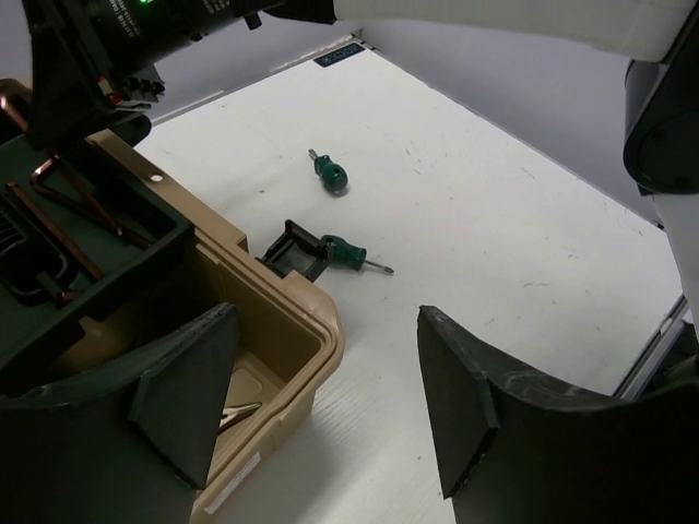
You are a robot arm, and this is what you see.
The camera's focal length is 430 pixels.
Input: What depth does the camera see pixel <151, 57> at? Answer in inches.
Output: 11.7 inches
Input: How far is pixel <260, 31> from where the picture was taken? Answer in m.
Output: 0.729 meters
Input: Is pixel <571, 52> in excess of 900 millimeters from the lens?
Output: No
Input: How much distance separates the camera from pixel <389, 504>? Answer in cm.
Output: 38.7 centimeters
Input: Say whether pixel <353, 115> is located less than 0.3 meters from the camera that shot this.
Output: No
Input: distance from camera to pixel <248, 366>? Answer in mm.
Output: 447 millimeters
